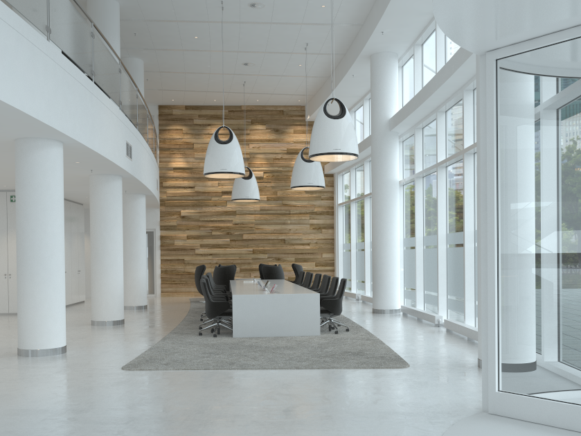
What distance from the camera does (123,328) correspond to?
12.0 meters

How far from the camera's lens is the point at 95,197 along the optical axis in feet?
41.3

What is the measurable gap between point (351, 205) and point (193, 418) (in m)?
15.4

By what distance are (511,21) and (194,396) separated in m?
4.35

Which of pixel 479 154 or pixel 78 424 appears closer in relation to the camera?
pixel 78 424

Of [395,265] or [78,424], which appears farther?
[395,265]

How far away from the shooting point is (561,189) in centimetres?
490

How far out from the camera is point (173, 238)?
2149 centimetres

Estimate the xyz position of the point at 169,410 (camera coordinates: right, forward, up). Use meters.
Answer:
(-1.10, 5.47, -1.74)

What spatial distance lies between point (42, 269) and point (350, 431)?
5671 millimetres

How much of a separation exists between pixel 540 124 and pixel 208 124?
17.7 meters

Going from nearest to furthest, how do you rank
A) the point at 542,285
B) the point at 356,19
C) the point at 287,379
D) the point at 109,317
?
the point at 542,285 → the point at 287,379 → the point at 109,317 → the point at 356,19

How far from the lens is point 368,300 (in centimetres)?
1733

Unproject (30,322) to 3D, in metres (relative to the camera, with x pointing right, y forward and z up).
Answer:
(-3.69, 8.59, -1.48)

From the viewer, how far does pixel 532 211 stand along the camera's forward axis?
16.6ft

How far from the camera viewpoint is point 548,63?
5040 mm

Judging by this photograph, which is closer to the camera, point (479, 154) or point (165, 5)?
point (479, 154)

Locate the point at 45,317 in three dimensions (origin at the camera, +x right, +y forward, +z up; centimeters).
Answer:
(-349, 864, -142)

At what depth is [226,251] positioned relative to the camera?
2160 centimetres

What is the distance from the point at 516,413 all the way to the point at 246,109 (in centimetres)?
1809

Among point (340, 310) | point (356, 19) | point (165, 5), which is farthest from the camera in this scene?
point (356, 19)

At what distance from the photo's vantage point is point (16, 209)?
8.79 metres

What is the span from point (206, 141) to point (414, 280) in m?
10.3
